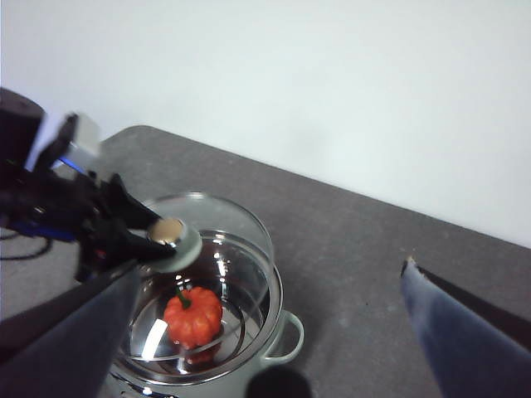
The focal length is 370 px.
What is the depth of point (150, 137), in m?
1.070
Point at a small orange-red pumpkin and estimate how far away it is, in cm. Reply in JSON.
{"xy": [192, 315], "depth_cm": 49.7}
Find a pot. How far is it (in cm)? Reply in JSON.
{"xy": [274, 332], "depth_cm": 45.6}
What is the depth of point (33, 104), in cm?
33.6
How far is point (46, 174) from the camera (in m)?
0.364
